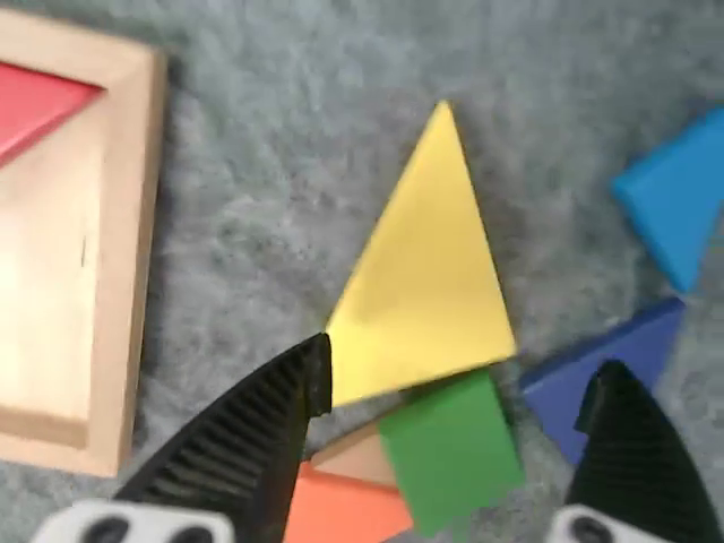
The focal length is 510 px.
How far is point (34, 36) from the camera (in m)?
0.11
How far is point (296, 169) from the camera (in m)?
0.13
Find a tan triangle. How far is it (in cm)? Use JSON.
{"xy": [355, 457], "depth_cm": 15.5}
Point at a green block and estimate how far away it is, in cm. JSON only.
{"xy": [448, 444], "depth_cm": 14.6}
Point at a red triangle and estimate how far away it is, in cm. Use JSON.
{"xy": [39, 101], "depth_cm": 11.4}
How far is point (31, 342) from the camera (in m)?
0.15
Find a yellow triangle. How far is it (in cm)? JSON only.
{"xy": [419, 317], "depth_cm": 13.7}
